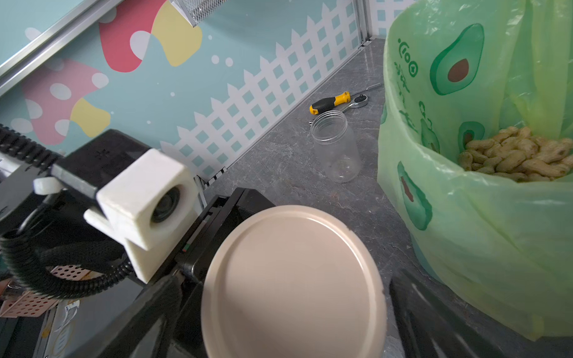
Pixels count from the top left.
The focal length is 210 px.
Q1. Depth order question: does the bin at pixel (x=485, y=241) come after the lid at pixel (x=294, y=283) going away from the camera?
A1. yep

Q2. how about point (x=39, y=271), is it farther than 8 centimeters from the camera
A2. yep

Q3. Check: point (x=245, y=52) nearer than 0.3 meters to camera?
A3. nope

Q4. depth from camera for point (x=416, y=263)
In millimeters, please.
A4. 315 millimeters

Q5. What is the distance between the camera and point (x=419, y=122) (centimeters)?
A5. 19.5 centimeters

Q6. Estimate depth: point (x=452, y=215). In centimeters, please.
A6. 12.6 centimeters

